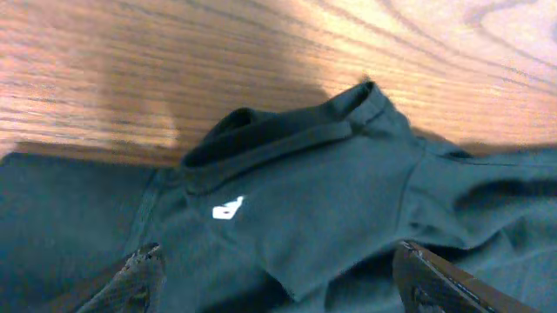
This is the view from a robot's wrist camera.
Prompt: how far in front of the tool tip is the fabric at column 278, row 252, along the approach
In centimetres, please.
Response: 5.2

Prompt: how far in front of the tool tip is the small white label, along the approach
In centimetres, please.
Response: 5.7

Prompt: What lateral correction lines the TCP up with the small white label? In centimetres, please. Count right as positive.
Response: -2.8

